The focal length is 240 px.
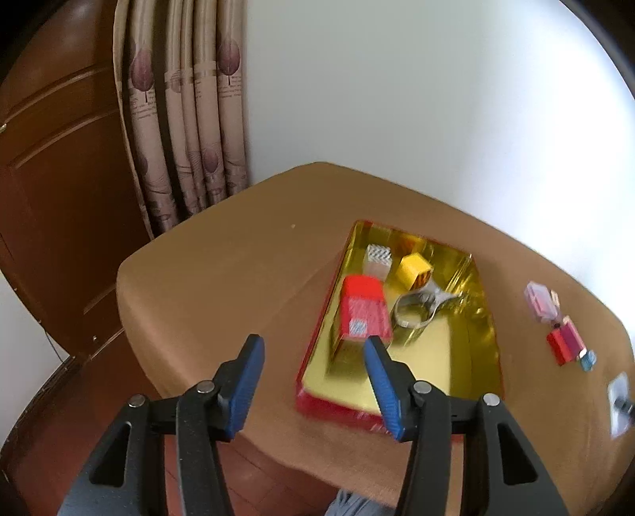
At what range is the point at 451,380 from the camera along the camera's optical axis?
226 mm

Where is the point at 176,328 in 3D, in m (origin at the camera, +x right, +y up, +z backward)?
(-0.168, -0.070, -0.257)

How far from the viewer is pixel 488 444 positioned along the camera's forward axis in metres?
0.043

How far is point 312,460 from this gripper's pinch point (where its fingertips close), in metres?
0.138

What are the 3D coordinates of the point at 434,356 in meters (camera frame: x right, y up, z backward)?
(0.140, -0.100, -0.249)

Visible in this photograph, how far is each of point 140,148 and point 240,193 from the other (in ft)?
1.271

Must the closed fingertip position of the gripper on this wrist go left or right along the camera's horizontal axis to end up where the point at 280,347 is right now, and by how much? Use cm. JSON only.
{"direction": "left", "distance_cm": 3.6}

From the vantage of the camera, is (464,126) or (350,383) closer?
(350,383)

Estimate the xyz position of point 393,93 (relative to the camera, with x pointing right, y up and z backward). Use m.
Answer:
(0.187, 0.425, -0.448)

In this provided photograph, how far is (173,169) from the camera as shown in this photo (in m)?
0.641

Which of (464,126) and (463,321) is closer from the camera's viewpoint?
(463,321)

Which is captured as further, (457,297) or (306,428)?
(457,297)

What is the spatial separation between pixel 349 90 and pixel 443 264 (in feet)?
1.644

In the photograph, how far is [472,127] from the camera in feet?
1.282

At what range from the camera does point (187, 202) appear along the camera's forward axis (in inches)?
28.75

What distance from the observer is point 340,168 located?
2.069 feet

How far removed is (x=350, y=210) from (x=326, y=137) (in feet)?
0.995

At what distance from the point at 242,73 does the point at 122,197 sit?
1.902 feet

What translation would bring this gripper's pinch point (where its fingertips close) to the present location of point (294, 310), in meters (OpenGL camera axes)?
(-0.024, -0.013, -0.157)

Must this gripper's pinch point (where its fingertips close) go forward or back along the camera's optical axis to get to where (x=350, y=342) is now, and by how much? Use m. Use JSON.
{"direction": "forward", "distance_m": 0.076}

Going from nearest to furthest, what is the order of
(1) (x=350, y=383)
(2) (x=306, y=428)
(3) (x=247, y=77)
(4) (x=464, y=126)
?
(2) (x=306, y=428)
(1) (x=350, y=383)
(4) (x=464, y=126)
(3) (x=247, y=77)

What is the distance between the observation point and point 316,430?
0.189 meters

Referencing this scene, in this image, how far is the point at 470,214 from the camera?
514mm

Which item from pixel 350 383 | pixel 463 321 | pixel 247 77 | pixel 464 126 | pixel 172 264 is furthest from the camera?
pixel 247 77

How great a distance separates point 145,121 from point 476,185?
0.886 meters

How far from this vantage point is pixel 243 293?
0.995 ft

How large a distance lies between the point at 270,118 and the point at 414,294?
2.350 ft
